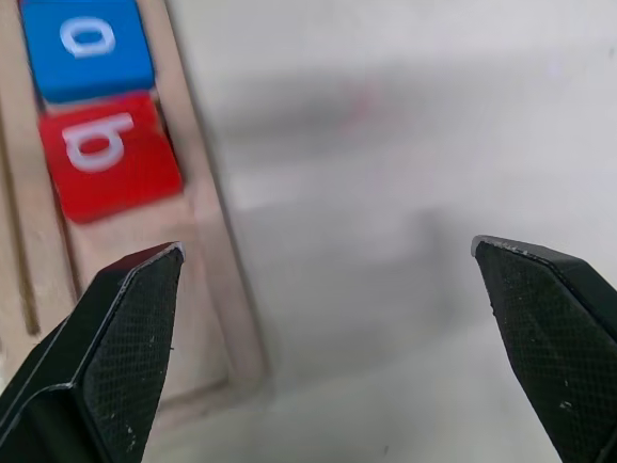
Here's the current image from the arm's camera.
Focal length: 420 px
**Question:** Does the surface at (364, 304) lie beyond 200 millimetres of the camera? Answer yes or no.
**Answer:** no

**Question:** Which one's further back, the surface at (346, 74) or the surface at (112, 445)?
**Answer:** the surface at (346, 74)

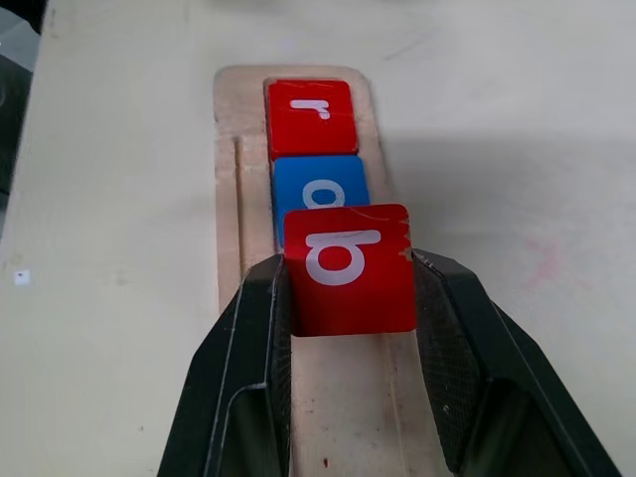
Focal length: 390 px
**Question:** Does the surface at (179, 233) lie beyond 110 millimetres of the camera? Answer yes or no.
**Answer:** yes

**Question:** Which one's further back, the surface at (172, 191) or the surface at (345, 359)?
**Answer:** the surface at (172, 191)

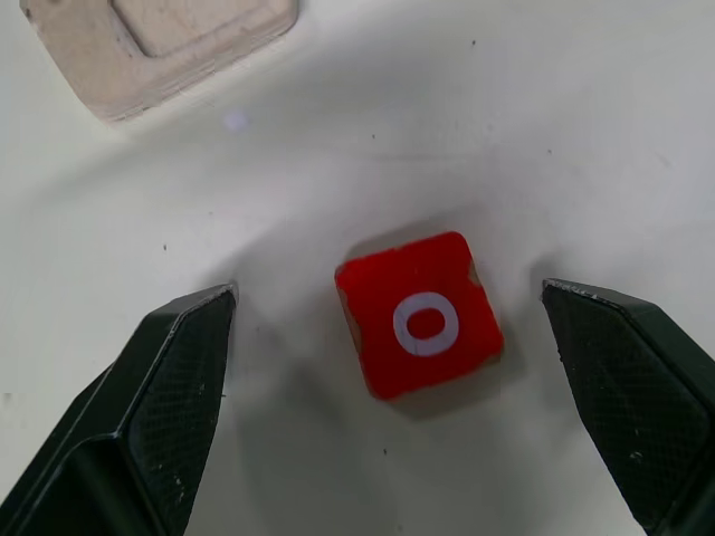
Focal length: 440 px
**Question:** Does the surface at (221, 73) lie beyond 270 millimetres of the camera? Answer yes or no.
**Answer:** no

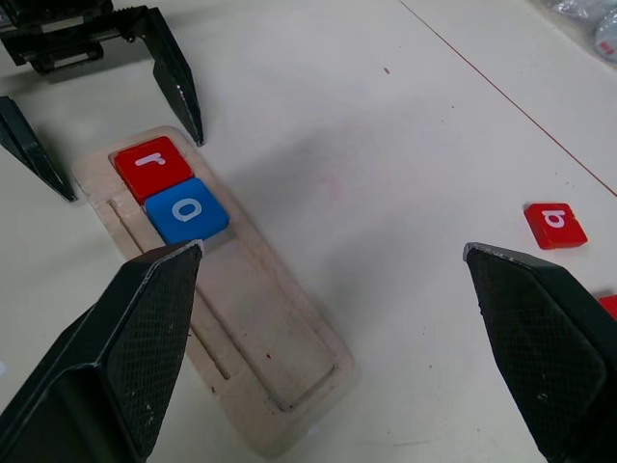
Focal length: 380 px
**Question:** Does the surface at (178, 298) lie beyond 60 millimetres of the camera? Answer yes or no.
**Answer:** yes

